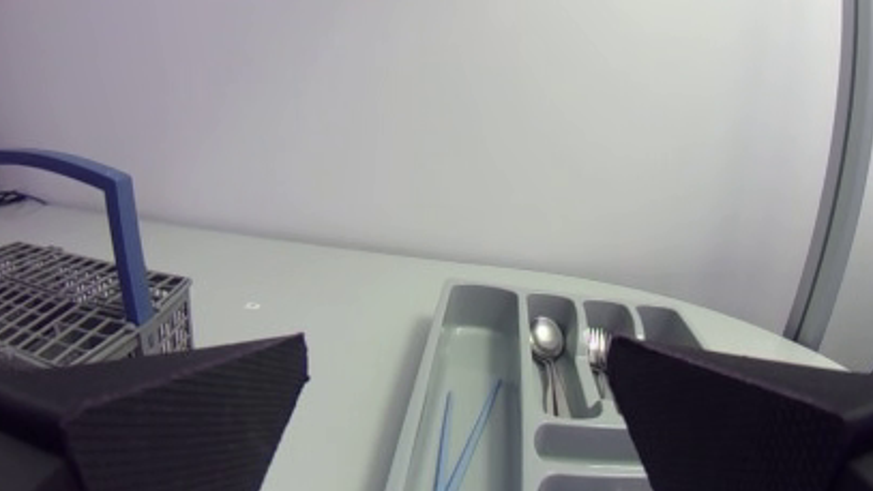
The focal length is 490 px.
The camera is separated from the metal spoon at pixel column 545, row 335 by 51.9 cm.
